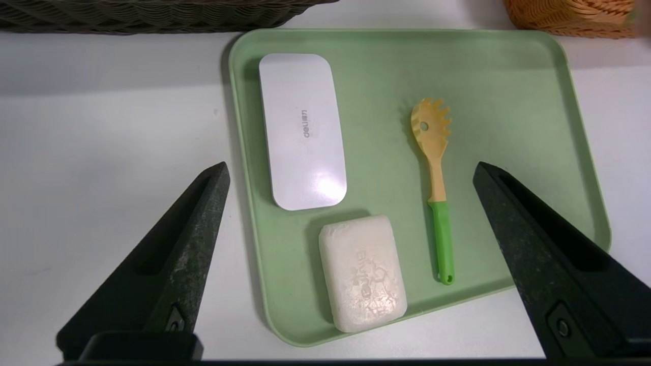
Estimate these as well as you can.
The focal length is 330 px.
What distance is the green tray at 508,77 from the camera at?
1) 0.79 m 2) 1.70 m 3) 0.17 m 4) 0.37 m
4) 0.37 m

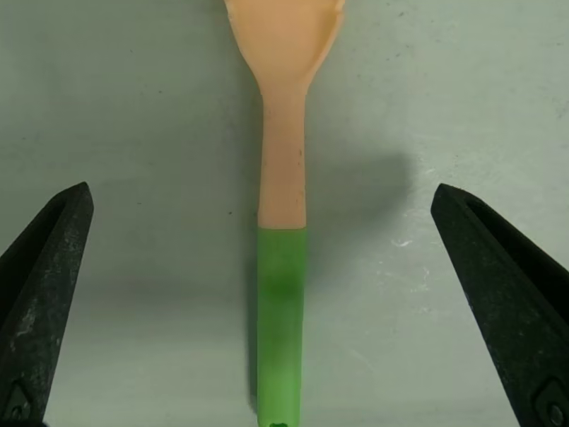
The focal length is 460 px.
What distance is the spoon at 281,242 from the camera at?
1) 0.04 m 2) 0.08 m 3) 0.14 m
3) 0.14 m

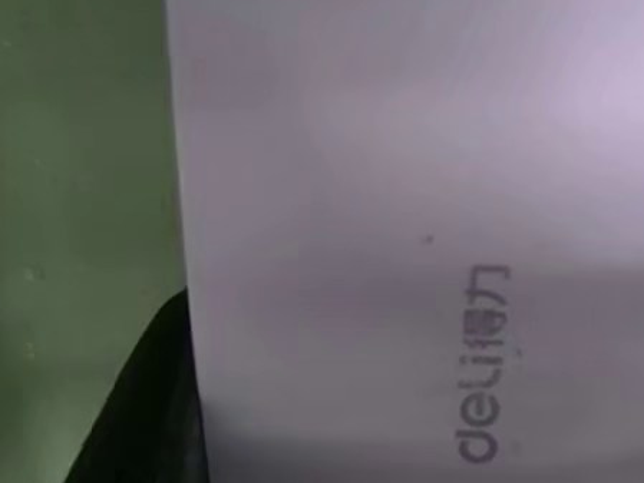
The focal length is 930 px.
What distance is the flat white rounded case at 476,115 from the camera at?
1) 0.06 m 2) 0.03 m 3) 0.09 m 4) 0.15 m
3) 0.09 m

